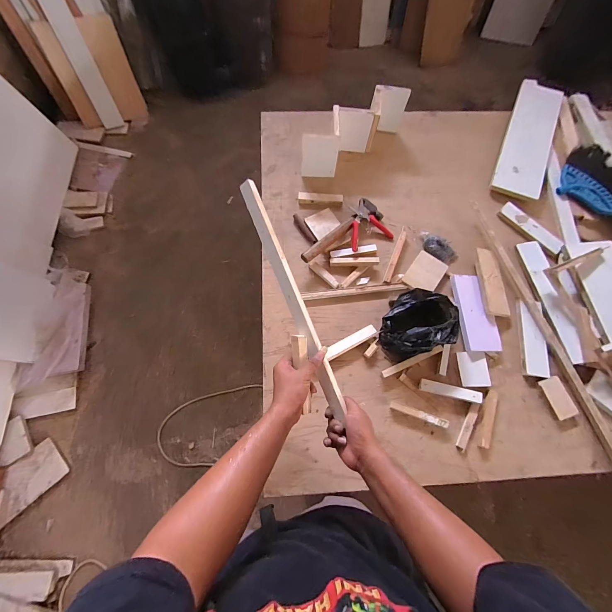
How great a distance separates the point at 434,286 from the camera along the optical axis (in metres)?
0.818

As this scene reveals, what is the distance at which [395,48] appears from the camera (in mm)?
2104

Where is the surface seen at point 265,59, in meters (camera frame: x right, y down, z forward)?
(-0.258, -1.572, 1.886)

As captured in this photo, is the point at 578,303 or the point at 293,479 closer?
the point at 293,479

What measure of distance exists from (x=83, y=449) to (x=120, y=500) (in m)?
0.271

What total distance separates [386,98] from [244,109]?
5.075 feet

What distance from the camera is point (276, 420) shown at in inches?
18.08

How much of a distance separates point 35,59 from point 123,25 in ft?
1.566

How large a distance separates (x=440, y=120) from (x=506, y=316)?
75.0cm

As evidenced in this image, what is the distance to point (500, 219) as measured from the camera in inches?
34.90

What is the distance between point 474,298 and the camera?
0.813 meters

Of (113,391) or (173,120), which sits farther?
(173,120)

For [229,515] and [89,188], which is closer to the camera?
[229,515]

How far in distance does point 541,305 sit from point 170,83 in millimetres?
2289

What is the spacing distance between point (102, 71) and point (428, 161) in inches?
71.38

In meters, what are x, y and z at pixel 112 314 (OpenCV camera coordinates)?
(-0.978, 0.045, 1.496)

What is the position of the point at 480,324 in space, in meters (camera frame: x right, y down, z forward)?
(0.471, 0.050, 0.796)

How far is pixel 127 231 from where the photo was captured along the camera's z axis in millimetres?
1621

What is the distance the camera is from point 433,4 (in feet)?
6.319

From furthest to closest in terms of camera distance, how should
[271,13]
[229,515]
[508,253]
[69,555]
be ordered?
[271,13], [69,555], [508,253], [229,515]

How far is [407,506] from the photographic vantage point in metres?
0.433

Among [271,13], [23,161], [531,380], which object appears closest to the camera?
[531,380]

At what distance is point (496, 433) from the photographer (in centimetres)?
71.4
